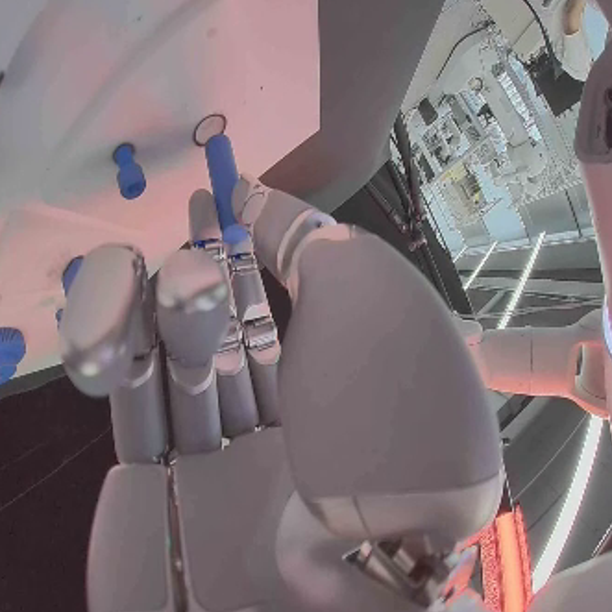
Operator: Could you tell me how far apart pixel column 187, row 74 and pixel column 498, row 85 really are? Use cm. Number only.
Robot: 328.8
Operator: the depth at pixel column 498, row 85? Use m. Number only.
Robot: 1.799
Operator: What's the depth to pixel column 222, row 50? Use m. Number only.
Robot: 0.090
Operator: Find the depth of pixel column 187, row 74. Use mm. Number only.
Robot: 89
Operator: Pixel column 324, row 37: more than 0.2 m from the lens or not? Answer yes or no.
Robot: no
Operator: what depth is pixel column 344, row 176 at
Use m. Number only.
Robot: 0.431
